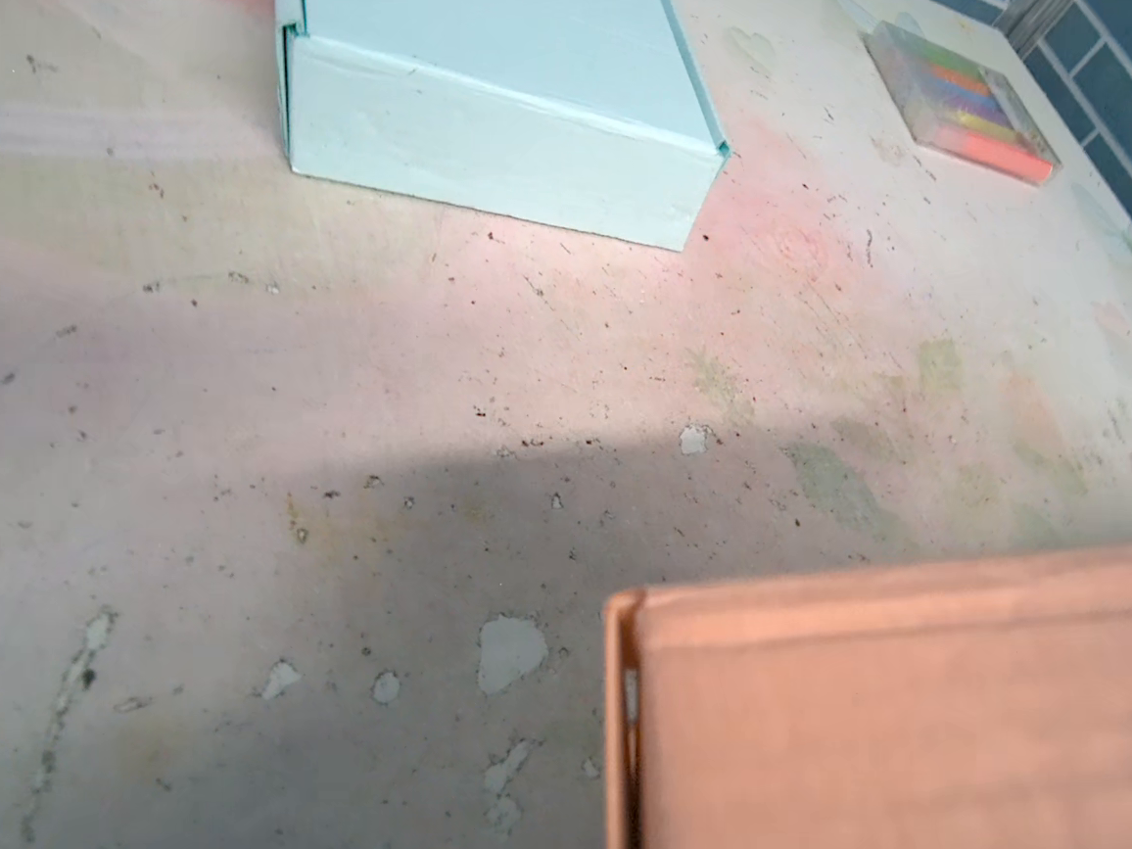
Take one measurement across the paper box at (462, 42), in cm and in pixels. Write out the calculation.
Real size ≈ 15.2 cm
Edges: (276, 4), (705, 92)
Apparent size = sqrt((705 - 276)^2 + (92 - 4)^2) = 438 px
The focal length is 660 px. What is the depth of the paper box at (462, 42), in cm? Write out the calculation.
Distance from the camera = focal length * real size / apparent size = 660 * 15.2 / 438 = 22.9 cm
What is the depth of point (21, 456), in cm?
15.1
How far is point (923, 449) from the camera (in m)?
0.300
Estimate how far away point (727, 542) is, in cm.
22.7
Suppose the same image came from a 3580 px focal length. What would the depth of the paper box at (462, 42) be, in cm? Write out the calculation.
Distance from the camera = focal length * real size / apparent size = 3580 * 15.2 / 438 = 124.2 cm
